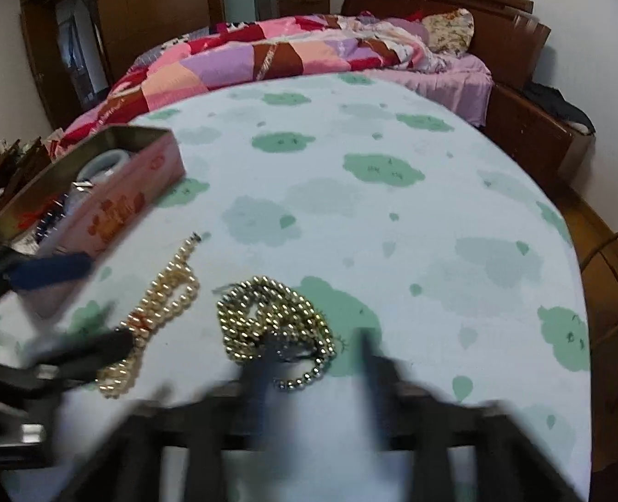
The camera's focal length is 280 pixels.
which one closer to camera, pixel (407, 244) or pixel (286, 413)?
Options: pixel (286, 413) | pixel (407, 244)
=> pixel (286, 413)
How far is pixel (388, 56) from where the picture was taken?
Options: 202.5 centimeters | 97.2 centimeters | 46.7 centimeters | 22.4 centimeters
=> 97.2 centimeters
Estimate how far from the lens pixel (277, 169) is.
Options: 23.9 centimeters | 12.9 centimeters
=> 23.9 centimeters
Give the depth of pixel (259, 98) relative to the camera.
Options: 35.2 centimeters | 113.5 centimeters | 63.2 centimeters
=> 35.2 centimeters
At what distance from the camera does pixel (428, 120) appear?
Options: 28.9 centimeters | 13.3 centimeters | 6.1 centimeters
=> 28.9 centimeters
Is the camera more than 20 centimeters away from pixel (365, 281)?
Options: Yes | No
=> No
